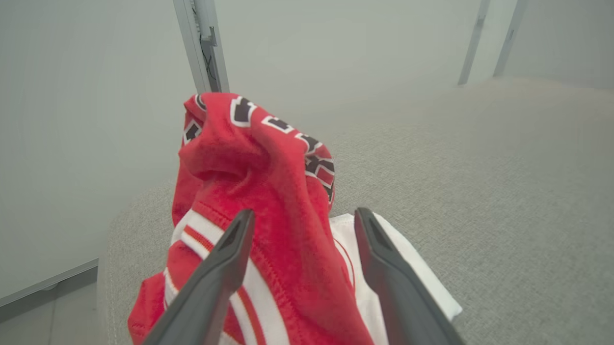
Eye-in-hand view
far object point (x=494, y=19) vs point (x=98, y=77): point (x=494, y=19)
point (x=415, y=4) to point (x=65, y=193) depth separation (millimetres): 303
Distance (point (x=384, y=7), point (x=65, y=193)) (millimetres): 880
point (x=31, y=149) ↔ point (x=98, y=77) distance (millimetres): 172
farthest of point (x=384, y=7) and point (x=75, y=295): point (x=384, y=7)
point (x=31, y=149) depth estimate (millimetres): 411
